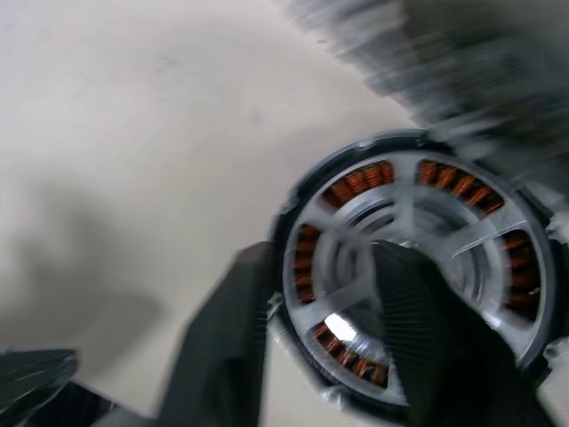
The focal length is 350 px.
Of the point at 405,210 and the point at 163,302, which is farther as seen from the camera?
the point at 163,302

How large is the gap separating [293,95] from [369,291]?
10.7 centimetres

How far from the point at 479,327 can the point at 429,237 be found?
0.127 ft

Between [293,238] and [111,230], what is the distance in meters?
0.122

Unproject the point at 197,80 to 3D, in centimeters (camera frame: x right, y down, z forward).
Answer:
(-4.4, -7.1, 18.7)

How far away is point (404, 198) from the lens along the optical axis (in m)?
0.100

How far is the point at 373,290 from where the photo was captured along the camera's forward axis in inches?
3.90

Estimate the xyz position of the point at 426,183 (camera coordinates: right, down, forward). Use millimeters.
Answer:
(41, -8, 98)

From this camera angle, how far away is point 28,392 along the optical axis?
0.126m

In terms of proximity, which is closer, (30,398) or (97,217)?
(30,398)

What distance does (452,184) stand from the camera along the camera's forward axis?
96mm

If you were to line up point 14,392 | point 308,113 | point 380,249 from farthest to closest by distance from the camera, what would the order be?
point 308,113, point 14,392, point 380,249

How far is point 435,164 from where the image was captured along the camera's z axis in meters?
0.097

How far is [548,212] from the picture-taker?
9.0cm

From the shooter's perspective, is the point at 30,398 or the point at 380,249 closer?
the point at 380,249

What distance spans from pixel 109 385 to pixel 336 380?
122 millimetres

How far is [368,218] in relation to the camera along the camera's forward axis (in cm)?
10.3

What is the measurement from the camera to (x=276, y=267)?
3.99 inches

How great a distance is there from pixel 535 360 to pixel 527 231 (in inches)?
1.25

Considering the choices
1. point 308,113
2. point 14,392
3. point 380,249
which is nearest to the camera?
point 380,249

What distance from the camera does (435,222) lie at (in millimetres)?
98

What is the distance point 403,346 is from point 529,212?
0.050 m

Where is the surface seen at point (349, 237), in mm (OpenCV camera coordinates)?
(20, 7, 103)
